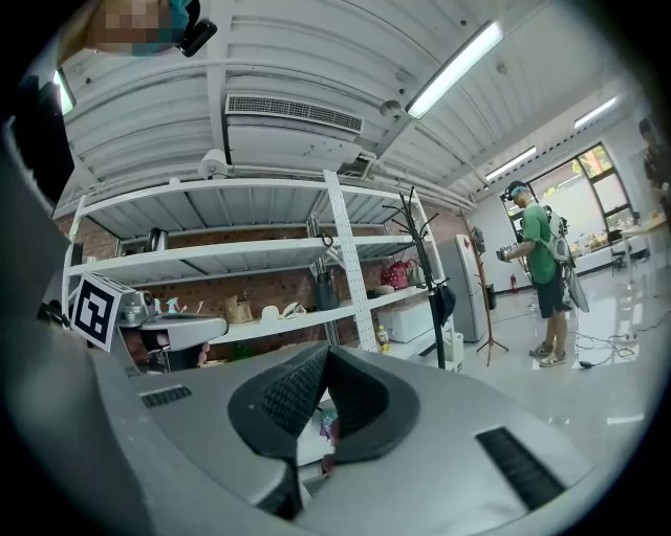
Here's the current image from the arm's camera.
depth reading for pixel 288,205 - 4 feet
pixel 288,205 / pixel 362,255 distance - 3 feet
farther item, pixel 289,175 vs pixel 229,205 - pixel 289,175
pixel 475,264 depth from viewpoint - 6 feet
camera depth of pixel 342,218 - 3 feet
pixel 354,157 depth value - 5 feet
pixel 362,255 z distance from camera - 5 feet
